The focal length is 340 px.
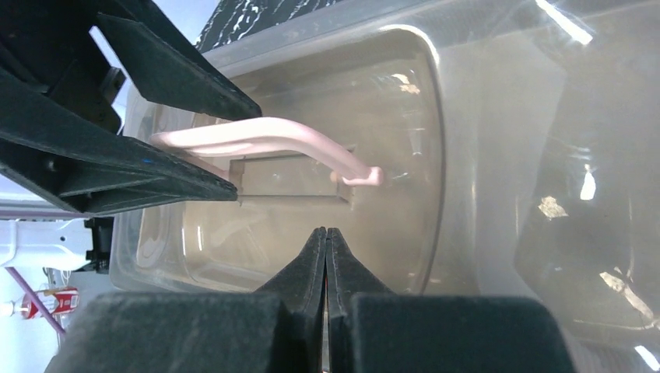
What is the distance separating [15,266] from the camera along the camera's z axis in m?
0.42

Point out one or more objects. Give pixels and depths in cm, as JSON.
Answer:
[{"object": "handle", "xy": [273, 136], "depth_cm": 13.4}]

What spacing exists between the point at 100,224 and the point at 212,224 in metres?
0.37

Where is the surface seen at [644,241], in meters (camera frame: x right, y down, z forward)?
(0.099, 0.016, 0.105)

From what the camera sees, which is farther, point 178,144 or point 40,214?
point 40,214

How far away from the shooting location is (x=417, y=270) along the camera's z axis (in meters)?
0.15

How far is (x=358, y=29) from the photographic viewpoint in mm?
159

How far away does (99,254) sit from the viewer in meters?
0.48

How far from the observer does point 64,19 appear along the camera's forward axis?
14.7 centimetres

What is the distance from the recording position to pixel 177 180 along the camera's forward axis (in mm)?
161

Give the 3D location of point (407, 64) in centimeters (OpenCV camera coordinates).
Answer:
(3.6, -5.8, 15.6)

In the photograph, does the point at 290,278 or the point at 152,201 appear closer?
the point at 290,278

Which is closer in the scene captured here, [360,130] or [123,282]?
[360,130]

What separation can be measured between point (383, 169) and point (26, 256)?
19.14 inches

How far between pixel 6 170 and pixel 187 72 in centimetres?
8.8

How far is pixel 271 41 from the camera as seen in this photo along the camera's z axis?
0.649 feet

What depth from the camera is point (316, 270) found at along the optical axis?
3.65 inches

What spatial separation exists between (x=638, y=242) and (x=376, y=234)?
91 mm
